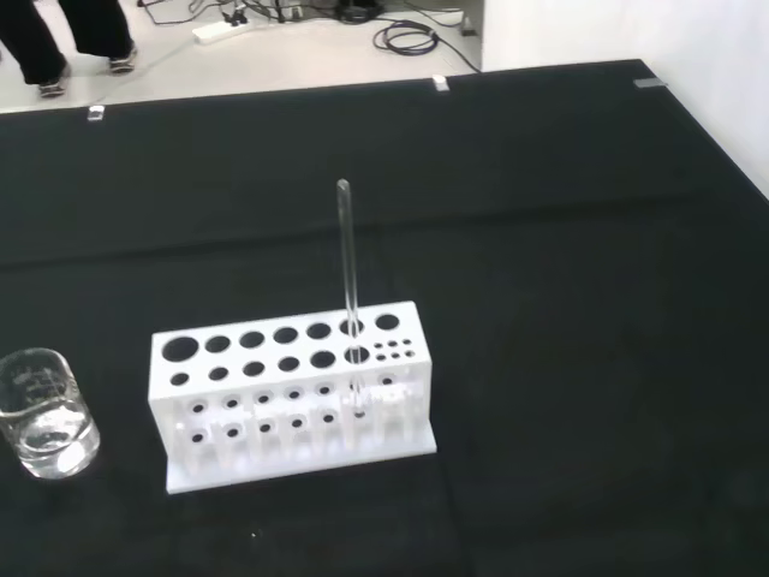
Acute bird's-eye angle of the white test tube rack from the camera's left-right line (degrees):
9°
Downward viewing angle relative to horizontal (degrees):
44°
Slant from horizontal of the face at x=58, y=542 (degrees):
0°
